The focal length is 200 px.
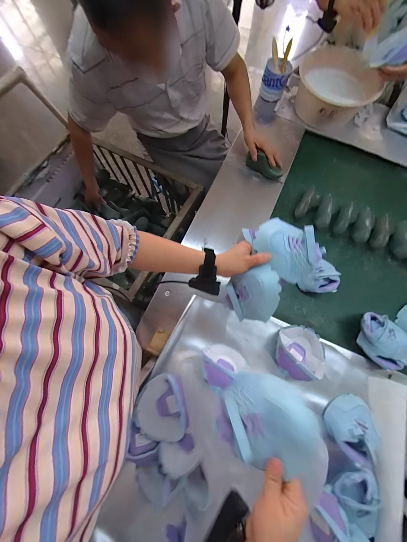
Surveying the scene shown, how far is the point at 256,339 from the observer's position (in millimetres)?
605

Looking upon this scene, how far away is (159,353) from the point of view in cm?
56.6

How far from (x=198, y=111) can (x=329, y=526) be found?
1216mm

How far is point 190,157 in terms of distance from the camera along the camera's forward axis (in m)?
0.87

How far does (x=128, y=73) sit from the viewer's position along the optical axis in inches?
22.17

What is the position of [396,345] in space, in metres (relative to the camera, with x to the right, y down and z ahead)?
(0.541, 0.210, 0.558)

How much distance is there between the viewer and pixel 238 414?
30.5 centimetres

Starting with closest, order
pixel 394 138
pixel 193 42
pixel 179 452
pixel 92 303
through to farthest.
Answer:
pixel 92 303, pixel 179 452, pixel 193 42, pixel 394 138

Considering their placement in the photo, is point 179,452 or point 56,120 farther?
point 56,120

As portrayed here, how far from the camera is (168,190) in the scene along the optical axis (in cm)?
110.0

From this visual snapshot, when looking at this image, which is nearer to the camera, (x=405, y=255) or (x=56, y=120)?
(x=405, y=255)

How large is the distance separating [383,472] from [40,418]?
768mm

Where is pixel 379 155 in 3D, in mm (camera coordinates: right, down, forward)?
(706, -464, 800)

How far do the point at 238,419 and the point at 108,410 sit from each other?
189mm

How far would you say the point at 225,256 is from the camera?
0.40m

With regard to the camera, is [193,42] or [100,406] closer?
[100,406]

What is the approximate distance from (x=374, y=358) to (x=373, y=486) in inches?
11.34

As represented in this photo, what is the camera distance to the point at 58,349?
0.20 meters

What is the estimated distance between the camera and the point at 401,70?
2.078 ft

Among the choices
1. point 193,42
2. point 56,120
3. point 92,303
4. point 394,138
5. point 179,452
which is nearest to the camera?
point 92,303

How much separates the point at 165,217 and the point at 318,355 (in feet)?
3.08

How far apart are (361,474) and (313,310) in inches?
15.49

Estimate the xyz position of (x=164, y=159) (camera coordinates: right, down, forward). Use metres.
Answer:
(-0.177, -0.504, 0.899)
